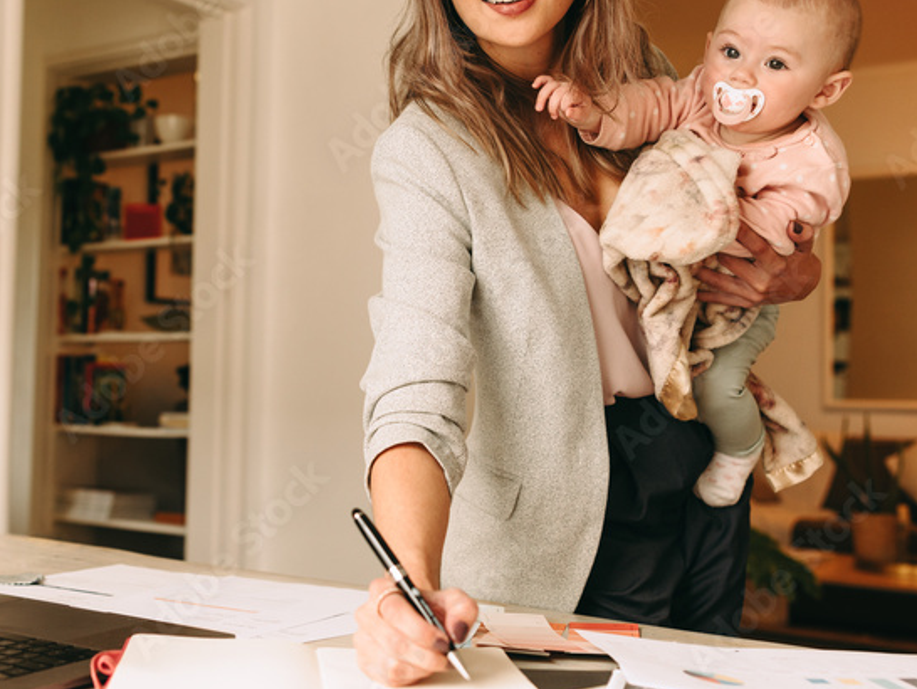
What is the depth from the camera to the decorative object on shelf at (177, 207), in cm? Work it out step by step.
Opposite edges: (181, 172), (180, 234)
Actual size parallel to the image plane ≈ 27.4 cm
Size in the image = √((181 − 180)² + (234 − 172)²) = 62 px
Focal length ≈ 1160 px
Distance from the camera = focal length × actual size ÷ size in the image = 1160 × 27.4 ÷ 62 = 512.6 cm
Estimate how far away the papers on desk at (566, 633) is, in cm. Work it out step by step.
Opposite edges: (477, 617), (640, 636)
Actual size parallel to the image plane ≈ 14.1 cm
Size in the image = √((640 − 477)² + (636 − 617)²) = 164 px
Distance from the camera = focal length × actual size ÷ size in the image = 1160 × 14.1 ÷ 164 = 99.7 cm
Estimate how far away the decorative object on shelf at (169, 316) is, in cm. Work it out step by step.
Opposite edges: (143, 317), (190, 317)
Actual size parallel to the image plane ≈ 20.6 cm
Size in the image = 190 − 143 = 47 px
Distance from the camera = focal length × actual size ÷ size in the image = 1160 × 20.6 ÷ 47 = 508.4 cm
